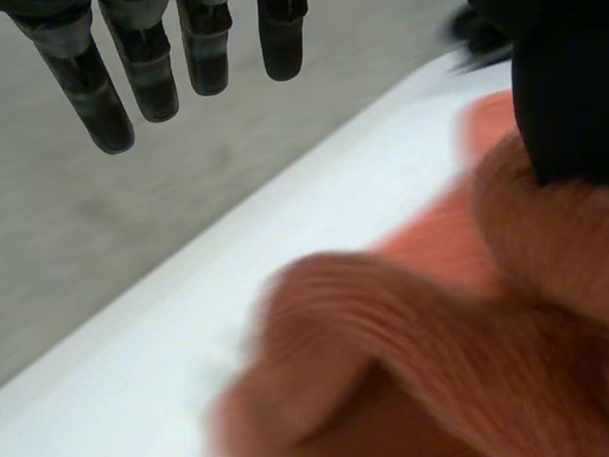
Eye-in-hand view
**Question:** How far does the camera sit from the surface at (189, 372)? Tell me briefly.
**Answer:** Its depth is about 0.280 m.

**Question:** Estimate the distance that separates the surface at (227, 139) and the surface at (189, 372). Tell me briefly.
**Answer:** Around 0.448 m, point to point.

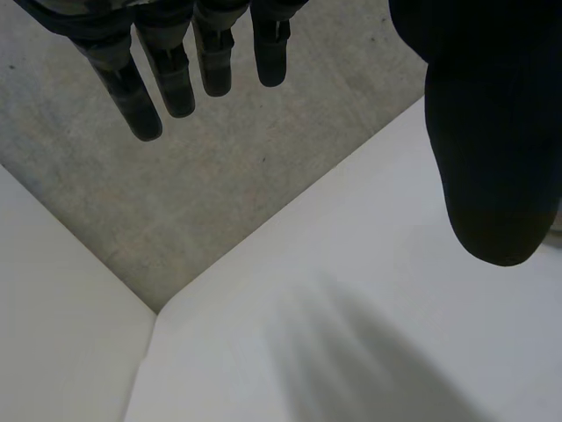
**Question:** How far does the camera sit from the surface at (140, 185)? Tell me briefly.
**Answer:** Its depth is about 0.632 m.

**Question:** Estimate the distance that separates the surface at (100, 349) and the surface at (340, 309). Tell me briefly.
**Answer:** Around 0.358 m, point to point.

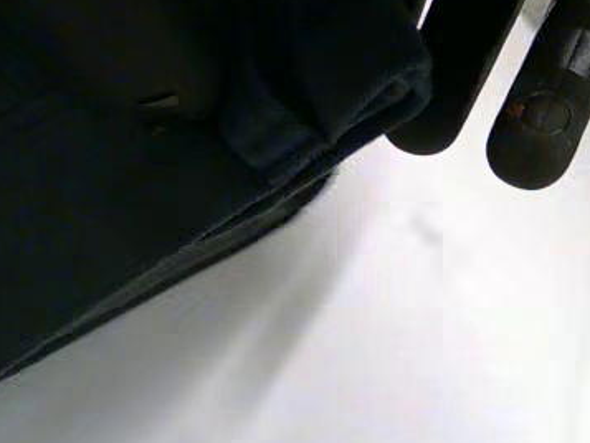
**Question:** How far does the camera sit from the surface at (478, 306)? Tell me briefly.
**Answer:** Its depth is about 0.301 m.

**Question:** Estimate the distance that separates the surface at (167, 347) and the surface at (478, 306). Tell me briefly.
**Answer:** Around 0.162 m, point to point.

